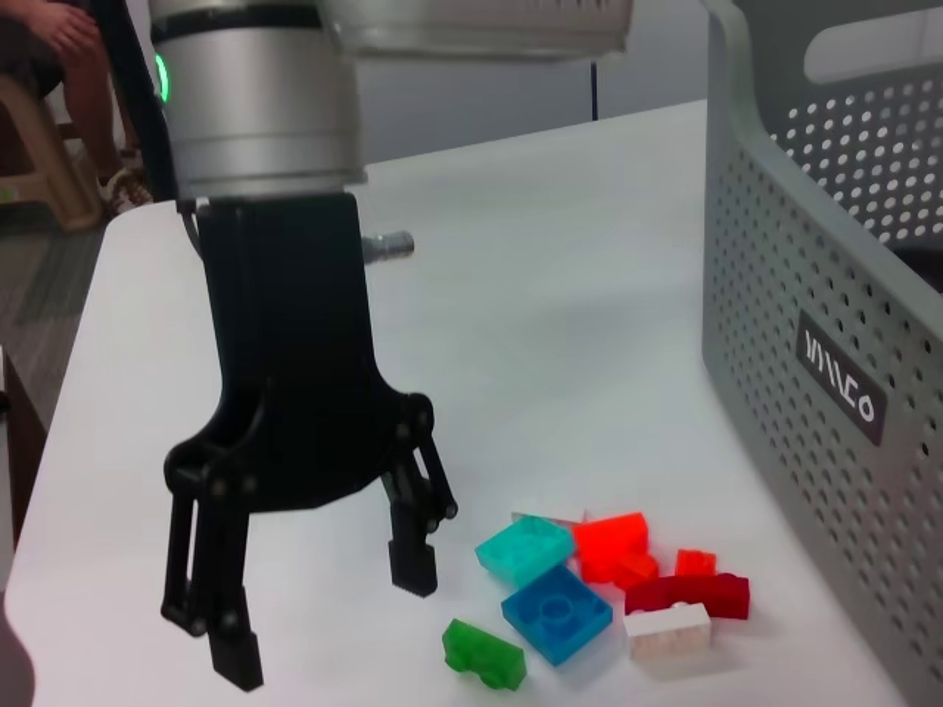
Question: Do you know how wide one of the blocks is?
Answer: Looks like 1.3 inches.

Question: Find the distance between the blocks and the camera.
Answer: Depth: 14.2 inches.

